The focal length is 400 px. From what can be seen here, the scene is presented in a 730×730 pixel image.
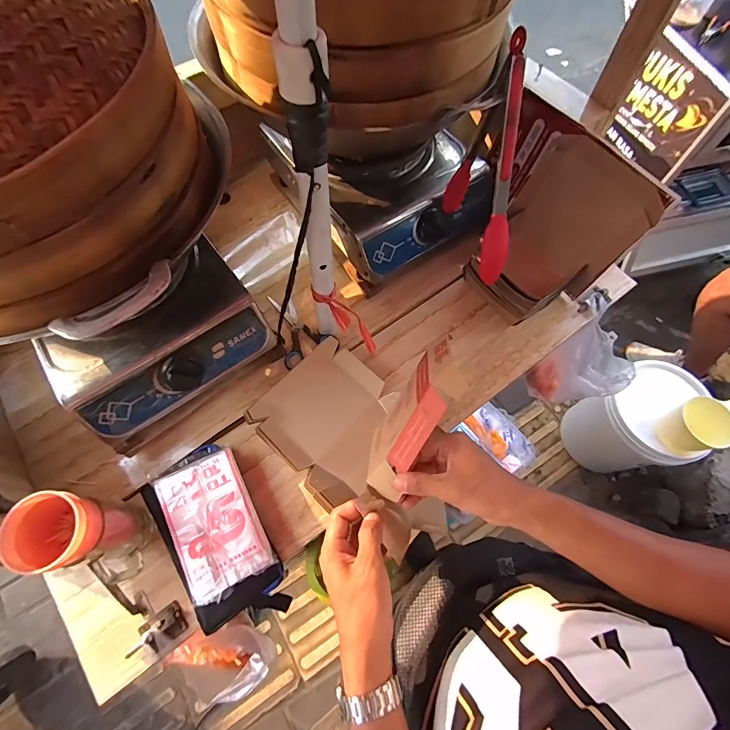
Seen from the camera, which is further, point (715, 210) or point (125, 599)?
point (715, 210)

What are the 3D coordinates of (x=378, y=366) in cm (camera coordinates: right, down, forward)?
(2.1, 0.2, 64.2)

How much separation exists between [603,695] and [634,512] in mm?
1301

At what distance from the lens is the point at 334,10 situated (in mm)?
381

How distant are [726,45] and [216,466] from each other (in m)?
1.727

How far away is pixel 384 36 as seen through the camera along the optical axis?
0.411m

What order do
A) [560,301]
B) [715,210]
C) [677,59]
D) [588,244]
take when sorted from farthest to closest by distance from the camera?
[715,210]
[677,59]
[560,301]
[588,244]

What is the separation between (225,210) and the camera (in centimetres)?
78.6

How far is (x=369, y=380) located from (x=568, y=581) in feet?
1.125

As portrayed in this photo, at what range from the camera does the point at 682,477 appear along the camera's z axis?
1.282 meters

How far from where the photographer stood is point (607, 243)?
56.3 cm

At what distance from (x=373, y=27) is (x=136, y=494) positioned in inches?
24.54

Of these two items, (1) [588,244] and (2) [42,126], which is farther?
(1) [588,244]

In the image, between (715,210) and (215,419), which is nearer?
(215,419)

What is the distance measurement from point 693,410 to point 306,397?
102.2 centimetres

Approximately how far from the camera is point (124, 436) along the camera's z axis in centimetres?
54.7

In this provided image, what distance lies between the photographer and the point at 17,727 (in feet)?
3.375

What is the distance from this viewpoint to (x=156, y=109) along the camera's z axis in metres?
0.367

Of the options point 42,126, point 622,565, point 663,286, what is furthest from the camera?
point 663,286

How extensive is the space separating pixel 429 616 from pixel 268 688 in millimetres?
947

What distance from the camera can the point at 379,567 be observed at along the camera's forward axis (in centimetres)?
36.6

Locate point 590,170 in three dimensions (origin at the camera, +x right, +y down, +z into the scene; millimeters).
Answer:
(302, -261, 530)

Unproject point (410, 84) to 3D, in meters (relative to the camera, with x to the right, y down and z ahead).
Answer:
(0.053, -0.325, 0.458)
